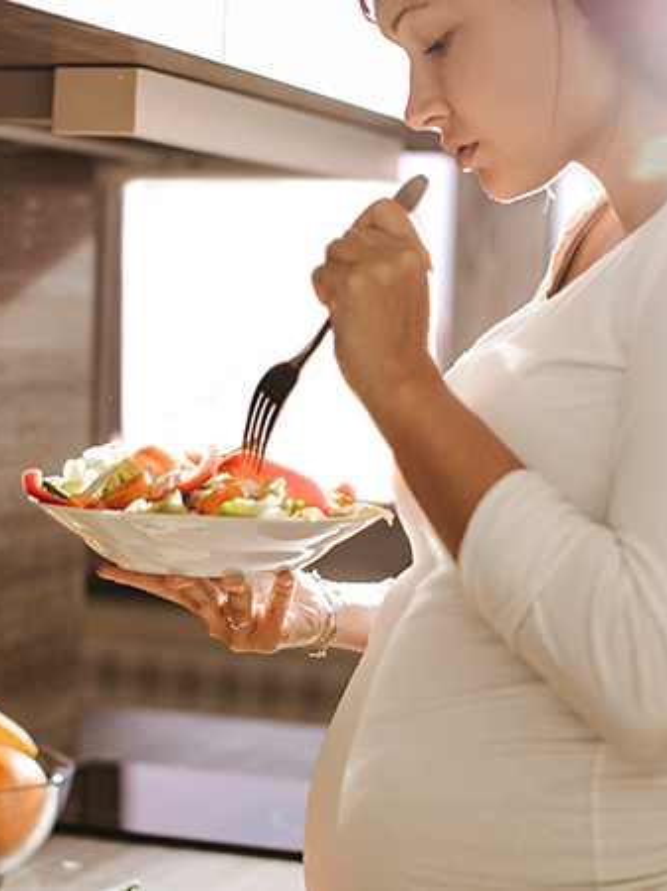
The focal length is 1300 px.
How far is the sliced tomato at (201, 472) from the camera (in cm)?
88.5
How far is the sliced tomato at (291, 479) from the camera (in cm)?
90.5
